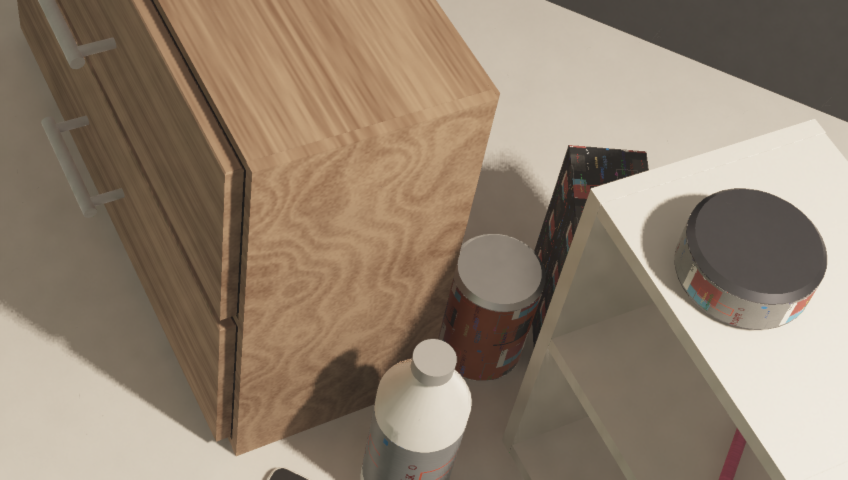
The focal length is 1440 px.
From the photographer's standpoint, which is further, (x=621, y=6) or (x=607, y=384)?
(x=621, y=6)

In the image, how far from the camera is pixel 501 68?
1399 millimetres

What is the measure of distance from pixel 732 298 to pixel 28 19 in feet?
2.422

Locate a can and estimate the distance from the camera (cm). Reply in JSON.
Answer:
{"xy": [750, 258], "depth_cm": 83.4}

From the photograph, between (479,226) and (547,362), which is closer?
(547,362)

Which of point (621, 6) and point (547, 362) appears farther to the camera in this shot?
point (621, 6)

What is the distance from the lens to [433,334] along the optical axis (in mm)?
1107

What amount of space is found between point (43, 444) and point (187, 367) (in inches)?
4.81

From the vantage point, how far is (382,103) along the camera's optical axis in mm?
884

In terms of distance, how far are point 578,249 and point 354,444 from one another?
0.293 m

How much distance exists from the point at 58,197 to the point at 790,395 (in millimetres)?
679

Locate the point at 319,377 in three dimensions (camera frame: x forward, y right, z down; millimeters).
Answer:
(1073, -78, 103)

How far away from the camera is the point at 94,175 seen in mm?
1224

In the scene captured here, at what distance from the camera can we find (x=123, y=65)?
1.000 m

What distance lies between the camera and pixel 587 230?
3.003 feet

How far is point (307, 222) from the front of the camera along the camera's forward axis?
905 millimetres

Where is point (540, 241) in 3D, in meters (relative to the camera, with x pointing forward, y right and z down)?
(1.210, 0.098, 0.001)

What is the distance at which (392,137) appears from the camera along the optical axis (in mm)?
877
